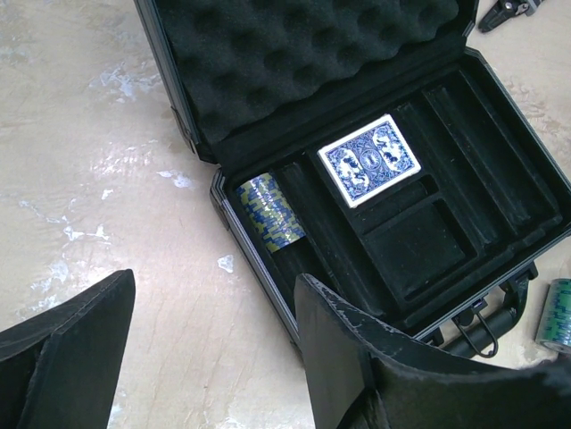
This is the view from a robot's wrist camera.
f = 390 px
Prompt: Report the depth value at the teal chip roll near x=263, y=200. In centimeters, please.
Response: 34.1 centimeters, roughly.

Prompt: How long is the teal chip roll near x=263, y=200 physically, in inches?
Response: I'd put the teal chip roll near x=263, y=200 at 2.6 inches.

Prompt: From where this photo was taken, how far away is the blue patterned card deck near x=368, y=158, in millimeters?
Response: 383 millimeters.

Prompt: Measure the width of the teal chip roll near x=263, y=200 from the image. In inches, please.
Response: 1.4 inches wide.

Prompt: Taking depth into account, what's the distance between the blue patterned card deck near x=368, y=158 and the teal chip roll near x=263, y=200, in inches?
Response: Around 4.9 inches.

